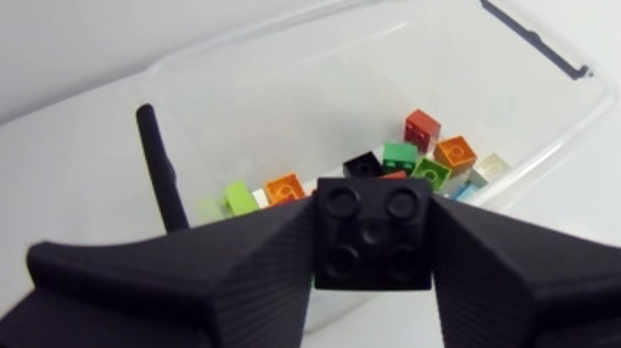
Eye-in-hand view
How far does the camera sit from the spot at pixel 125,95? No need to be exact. 19 in
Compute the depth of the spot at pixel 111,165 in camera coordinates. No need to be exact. 17 in
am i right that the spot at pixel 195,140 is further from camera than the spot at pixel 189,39 no
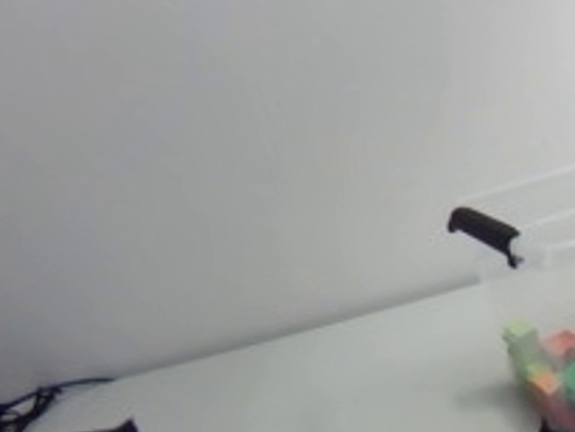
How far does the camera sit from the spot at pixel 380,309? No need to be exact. 33 in
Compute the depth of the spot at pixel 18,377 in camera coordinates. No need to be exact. 34 in
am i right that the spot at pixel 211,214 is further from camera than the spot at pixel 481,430 yes
